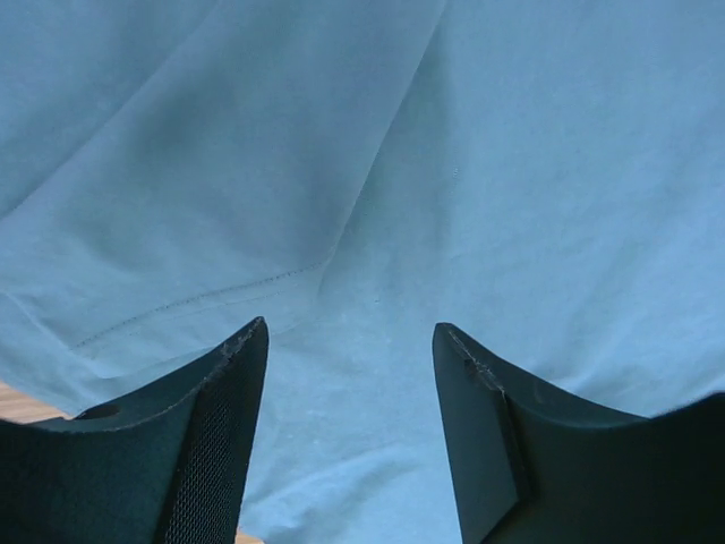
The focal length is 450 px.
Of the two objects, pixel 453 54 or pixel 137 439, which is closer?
pixel 137 439

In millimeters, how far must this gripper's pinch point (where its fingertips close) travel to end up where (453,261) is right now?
69

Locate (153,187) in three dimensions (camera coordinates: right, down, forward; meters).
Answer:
(-0.084, -0.035, 0.178)

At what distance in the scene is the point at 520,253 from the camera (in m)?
0.197

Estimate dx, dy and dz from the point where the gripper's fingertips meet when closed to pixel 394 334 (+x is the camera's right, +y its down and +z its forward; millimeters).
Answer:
(18, 11, 64)

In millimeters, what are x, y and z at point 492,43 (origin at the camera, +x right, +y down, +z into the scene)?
(47, -84, 161)

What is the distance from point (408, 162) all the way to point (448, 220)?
0.030 metres

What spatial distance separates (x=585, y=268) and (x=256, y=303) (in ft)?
0.494

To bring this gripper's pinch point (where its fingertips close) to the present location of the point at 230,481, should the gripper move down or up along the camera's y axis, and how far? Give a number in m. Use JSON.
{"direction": "down", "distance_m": 0.030}

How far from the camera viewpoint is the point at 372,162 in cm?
17.8

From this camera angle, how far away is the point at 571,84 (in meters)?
0.168

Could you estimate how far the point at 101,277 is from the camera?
19.3 centimetres

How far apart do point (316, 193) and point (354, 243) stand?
27 mm

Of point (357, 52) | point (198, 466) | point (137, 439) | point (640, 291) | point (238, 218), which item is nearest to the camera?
point (137, 439)

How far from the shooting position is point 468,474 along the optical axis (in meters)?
0.106

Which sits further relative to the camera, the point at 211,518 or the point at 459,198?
the point at 459,198

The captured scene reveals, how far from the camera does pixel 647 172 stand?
7.24 inches

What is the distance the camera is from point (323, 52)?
160 mm

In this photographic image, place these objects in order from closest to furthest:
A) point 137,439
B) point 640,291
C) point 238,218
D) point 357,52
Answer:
point 137,439
point 357,52
point 238,218
point 640,291

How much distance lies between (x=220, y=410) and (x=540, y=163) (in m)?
0.153

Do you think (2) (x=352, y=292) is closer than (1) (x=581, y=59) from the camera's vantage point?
No

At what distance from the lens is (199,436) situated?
0.272ft

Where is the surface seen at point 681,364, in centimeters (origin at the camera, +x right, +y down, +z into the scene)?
(16.5, 4.7, 22.9)

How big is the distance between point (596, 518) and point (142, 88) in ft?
0.599

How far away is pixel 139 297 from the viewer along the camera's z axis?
19.9 cm

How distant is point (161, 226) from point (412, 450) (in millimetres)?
174

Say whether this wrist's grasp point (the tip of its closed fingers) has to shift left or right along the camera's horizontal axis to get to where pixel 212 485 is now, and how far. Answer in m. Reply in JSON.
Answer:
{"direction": "left", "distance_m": 0.027}
